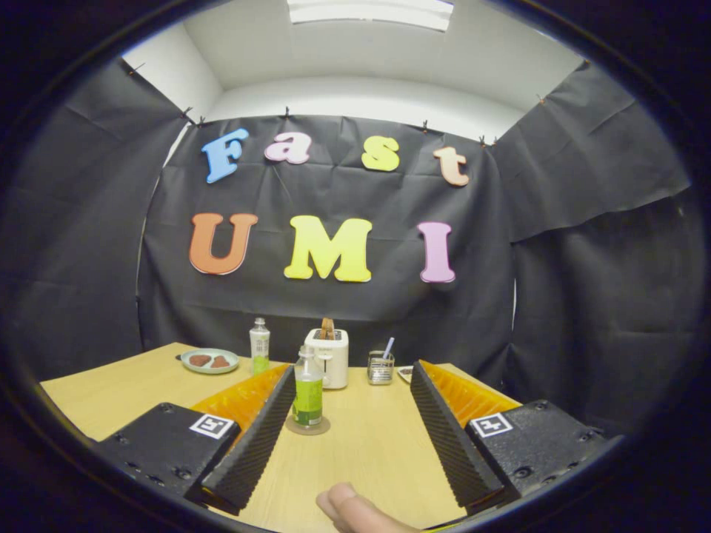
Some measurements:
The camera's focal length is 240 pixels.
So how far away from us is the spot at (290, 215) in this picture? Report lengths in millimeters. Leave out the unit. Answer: 969
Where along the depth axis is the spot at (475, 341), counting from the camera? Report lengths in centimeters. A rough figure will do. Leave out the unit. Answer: 93
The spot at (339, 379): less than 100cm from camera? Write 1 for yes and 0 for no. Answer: 1
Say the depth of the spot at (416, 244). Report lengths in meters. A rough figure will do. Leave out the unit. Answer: 0.99
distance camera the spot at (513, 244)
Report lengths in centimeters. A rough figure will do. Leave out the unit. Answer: 98
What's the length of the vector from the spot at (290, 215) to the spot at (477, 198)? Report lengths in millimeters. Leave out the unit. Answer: 901
